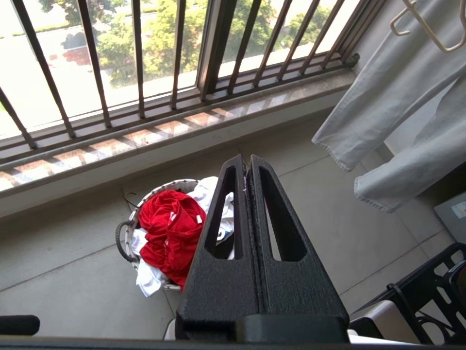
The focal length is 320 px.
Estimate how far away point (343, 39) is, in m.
1.435
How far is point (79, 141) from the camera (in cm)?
115.0
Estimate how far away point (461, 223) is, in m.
1.512
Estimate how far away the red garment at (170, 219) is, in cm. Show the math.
True span ≈ 25.4 cm
Opposite edges: (156, 266), (179, 192)
Apparent span = sqrt((179 - 156)^2 + (266 - 192)^2) = 77 px
Distance = focal length * true span / apparent span = 320 * 25.4 / 77 = 105.6 cm
